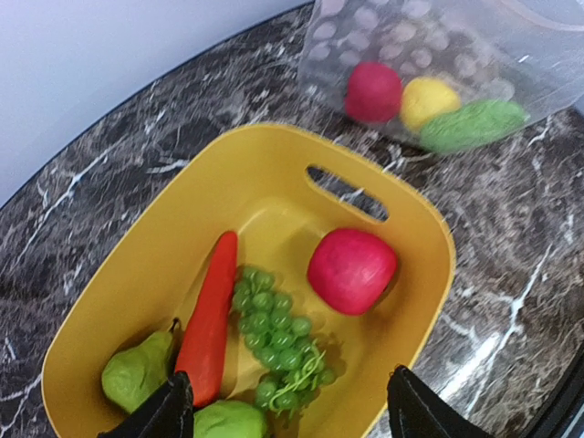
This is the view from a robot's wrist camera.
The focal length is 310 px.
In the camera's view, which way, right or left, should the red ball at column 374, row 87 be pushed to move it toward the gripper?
Left
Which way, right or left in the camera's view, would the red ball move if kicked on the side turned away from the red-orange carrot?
Left
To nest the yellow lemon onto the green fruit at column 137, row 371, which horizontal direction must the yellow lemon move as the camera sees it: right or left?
Left
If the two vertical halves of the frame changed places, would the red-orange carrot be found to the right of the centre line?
Yes
